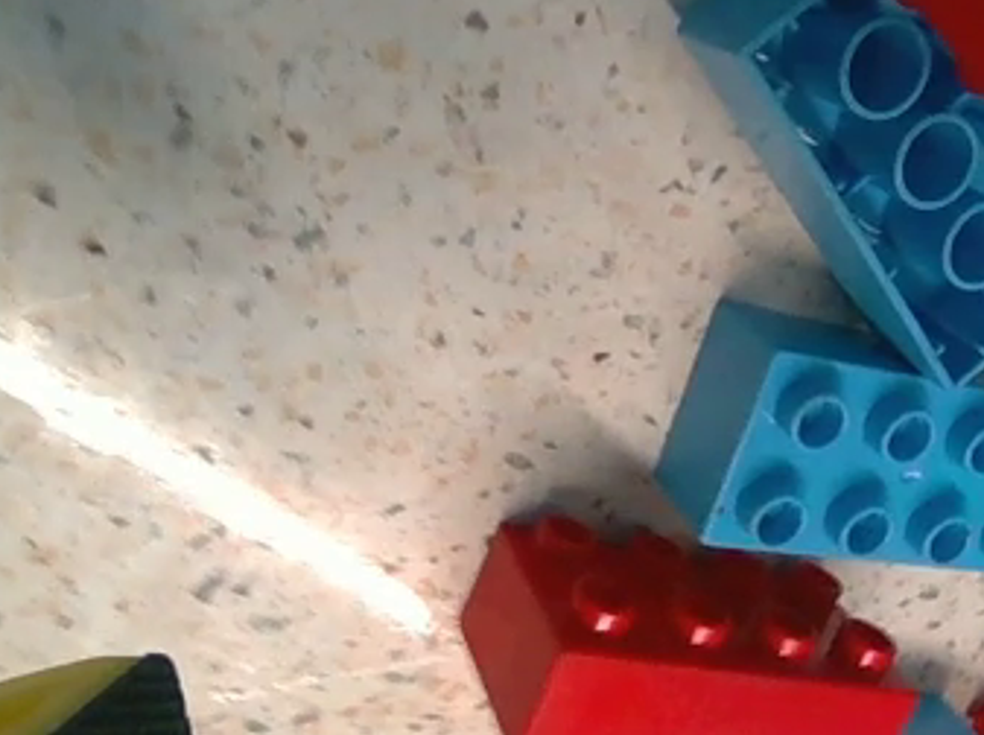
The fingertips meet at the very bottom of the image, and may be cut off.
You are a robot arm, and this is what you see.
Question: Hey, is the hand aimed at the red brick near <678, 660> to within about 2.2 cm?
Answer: no

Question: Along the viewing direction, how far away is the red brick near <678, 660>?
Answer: 15.6 cm

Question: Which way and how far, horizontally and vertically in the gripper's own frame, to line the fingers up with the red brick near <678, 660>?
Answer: 0.8 cm right, 4.2 cm down

